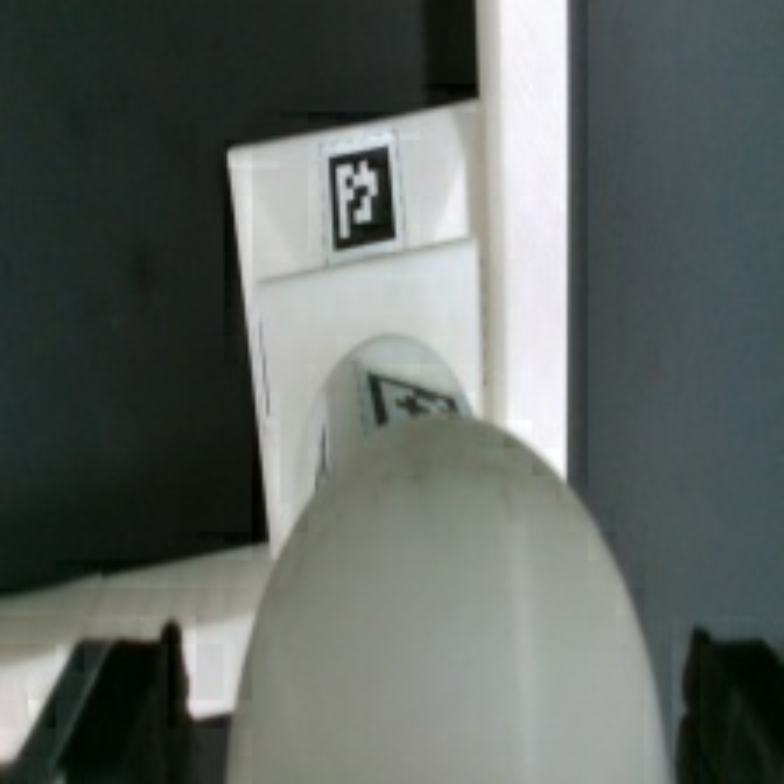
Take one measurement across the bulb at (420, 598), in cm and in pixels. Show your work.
Actual size ≈ 4.7 cm
Edges: (264, 598), (628, 598)
Size in pixels = 628 - 264 = 364 px
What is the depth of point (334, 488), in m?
0.075
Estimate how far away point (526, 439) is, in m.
0.185
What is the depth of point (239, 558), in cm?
21.0
